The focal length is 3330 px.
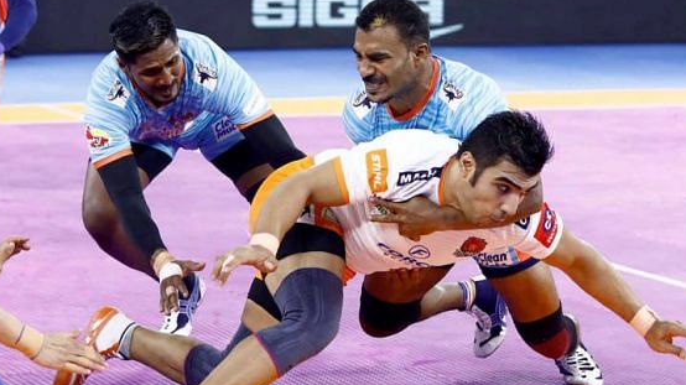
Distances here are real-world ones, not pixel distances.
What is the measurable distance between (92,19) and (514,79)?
218 inches

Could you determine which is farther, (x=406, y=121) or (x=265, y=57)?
(x=265, y=57)

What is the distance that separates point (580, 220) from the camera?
2186 centimetres

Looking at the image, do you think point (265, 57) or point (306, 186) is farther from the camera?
point (265, 57)

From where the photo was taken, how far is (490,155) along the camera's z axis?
1189cm

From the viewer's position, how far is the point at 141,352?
13531mm

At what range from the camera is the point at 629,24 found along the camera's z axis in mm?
43770

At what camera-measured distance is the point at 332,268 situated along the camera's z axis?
510 inches

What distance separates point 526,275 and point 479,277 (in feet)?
6.90

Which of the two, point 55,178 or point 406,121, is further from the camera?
point 55,178

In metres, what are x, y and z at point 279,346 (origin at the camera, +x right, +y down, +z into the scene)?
(-0.23, 0.56, 12.13)

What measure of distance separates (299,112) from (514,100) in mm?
2791

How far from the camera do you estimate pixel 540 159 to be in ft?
39.0

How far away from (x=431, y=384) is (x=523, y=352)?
4.19 ft

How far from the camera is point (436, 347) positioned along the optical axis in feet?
51.7

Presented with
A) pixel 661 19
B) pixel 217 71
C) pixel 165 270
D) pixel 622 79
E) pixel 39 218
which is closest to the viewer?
pixel 165 270

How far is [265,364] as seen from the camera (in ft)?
39.5

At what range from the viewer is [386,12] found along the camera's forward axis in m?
14.1

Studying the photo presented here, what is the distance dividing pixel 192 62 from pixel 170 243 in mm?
5047

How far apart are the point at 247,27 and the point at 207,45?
2478cm

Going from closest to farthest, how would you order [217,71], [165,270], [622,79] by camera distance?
1. [165,270]
2. [217,71]
3. [622,79]

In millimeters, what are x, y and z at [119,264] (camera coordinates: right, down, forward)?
(-1283, 412, 19104)

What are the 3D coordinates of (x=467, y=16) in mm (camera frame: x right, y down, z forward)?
(1574, -2225, 42202)
